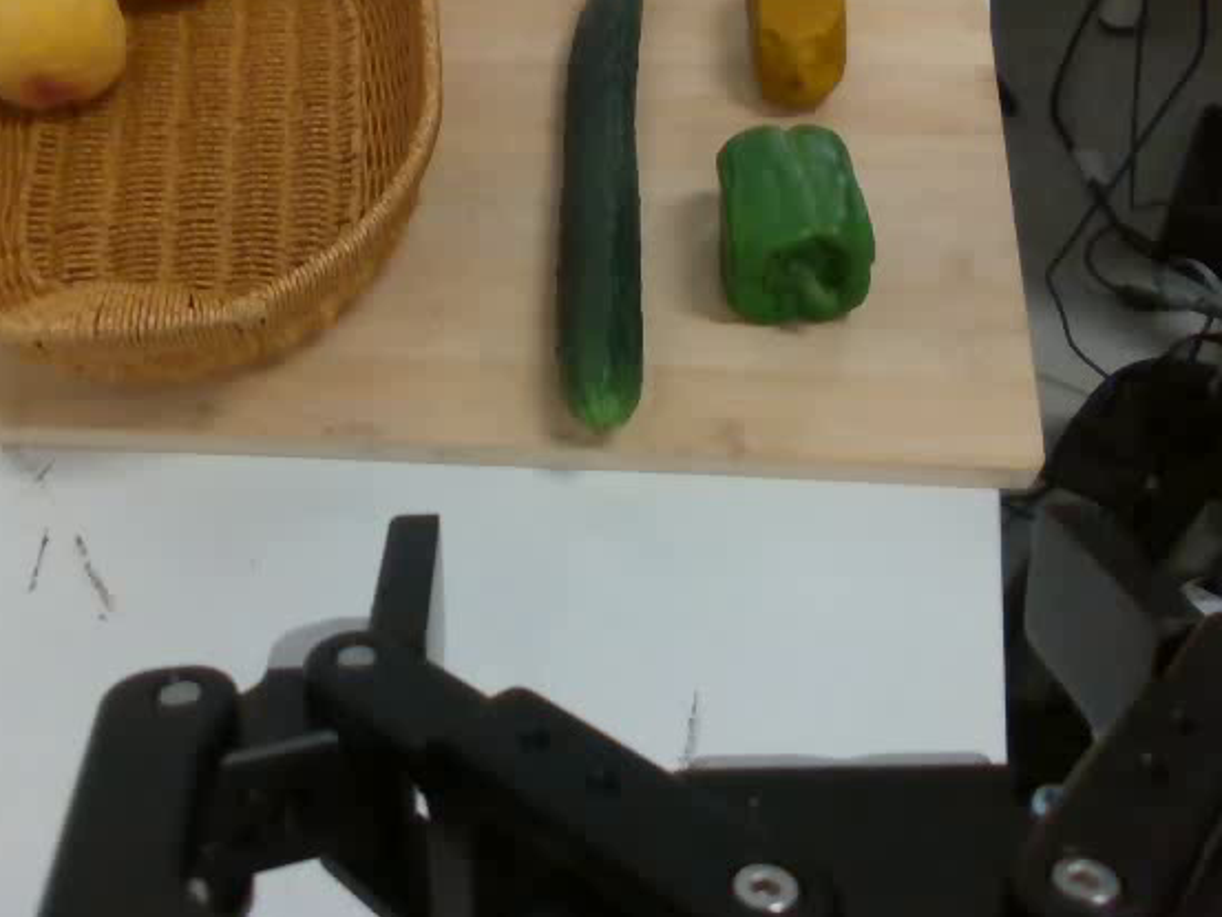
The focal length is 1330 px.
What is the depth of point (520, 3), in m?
0.747
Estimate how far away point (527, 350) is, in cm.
62.4
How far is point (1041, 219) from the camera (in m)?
1.368
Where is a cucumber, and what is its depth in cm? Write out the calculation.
Pixel: (599, 206)
Edge pixels: (565, 168), (638, 169)
Size in the image = √((638 - 565)² + (169 - 168)²) = 73 px
Real size ≈ 3.5 cm
Depth = focal length · real size / size in the image = 1330 · 3.5 / 73 = 63.8 cm
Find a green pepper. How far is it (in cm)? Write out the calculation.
Pixel: (796, 233)
Edge pixels: (792, 130), (800, 320)
Size in the image = √((800 - 792)² + (320 - 130)²) = 190 px
Real size ≈ 8.6 cm
Depth = focal length · real size / size in the image = 1330 · 8.6 / 190 = 60.2 cm
